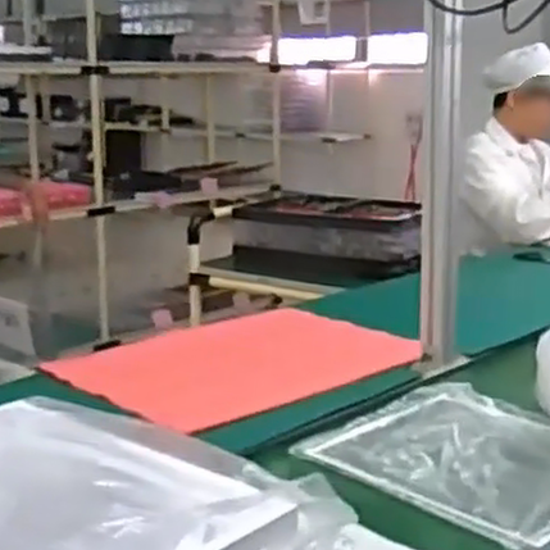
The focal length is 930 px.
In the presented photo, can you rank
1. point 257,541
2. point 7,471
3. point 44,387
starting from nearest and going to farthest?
point 257,541, point 7,471, point 44,387

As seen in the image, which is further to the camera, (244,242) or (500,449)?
(244,242)

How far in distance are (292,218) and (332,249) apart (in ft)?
0.398

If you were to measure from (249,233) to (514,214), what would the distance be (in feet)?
2.116

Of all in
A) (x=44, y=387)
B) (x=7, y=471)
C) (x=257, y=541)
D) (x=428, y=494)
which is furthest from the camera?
(x=44, y=387)

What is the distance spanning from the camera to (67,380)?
139.4 cm

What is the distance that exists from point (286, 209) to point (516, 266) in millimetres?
554

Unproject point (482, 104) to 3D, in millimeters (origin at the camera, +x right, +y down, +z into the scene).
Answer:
(541, -444, 2364)

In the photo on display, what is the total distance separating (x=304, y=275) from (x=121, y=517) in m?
1.677

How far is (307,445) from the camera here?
3.701 ft

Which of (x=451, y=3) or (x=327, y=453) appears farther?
(x=451, y=3)

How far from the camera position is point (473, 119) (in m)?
2.406

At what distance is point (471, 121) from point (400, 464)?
1.528 metres

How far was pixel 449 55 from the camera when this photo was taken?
1.275 m

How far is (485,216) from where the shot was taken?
2.300 m

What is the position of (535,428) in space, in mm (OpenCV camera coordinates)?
(325, 191, 1155)

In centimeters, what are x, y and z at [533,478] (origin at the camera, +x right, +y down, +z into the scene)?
(28.7, 22.5, 102.8)

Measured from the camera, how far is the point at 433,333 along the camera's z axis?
1.381 m

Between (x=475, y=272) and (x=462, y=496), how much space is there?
1.197 m

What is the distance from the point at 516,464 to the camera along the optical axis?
1059mm

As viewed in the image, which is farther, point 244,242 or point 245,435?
point 244,242

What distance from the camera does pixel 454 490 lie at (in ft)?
3.313

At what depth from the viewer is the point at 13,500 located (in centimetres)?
65.2
